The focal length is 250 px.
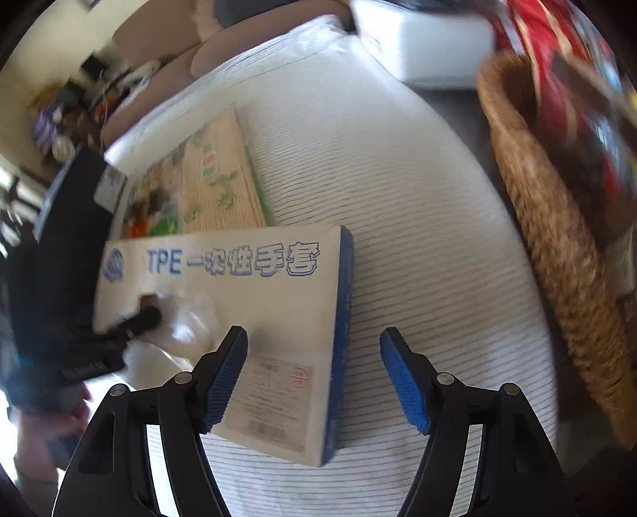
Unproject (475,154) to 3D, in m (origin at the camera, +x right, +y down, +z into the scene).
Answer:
(0.126, -0.084, 0.144)

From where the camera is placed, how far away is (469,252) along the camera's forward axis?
128 mm

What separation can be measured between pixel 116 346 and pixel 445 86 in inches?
14.06

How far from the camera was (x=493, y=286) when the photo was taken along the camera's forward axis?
11.6 cm

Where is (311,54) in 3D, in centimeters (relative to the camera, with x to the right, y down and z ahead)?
(-0.2, -32.4, 27.5)

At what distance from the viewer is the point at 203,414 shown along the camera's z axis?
0.061 m

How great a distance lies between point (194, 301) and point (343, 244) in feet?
0.340

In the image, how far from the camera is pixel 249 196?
0.188 meters

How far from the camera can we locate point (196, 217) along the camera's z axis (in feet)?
0.664

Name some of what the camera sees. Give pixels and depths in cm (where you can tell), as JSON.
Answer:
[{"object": "striped cloth", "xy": [418, 238], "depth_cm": 14.2}, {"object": "white case", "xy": [421, 47]}, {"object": "wicker basket", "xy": [557, 247]}]

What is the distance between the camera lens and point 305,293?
0.402 ft

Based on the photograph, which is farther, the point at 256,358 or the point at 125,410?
the point at 256,358

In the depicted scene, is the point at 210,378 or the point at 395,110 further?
the point at 395,110

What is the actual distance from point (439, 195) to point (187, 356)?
0.204 m

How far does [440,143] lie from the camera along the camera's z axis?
157 mm

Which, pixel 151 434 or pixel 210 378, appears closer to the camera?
pixel 210 378

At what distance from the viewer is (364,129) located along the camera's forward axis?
0.187 metres

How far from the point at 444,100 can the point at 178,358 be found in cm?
31.7
